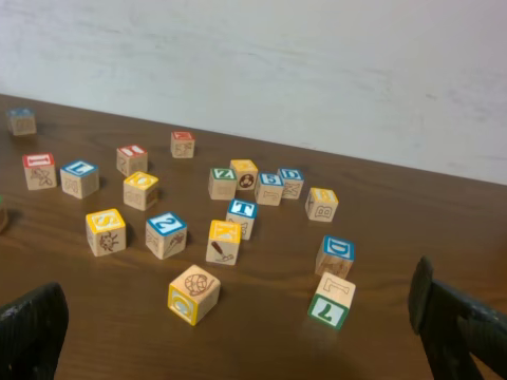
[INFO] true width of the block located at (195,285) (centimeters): 3.7
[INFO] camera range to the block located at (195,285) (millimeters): 274
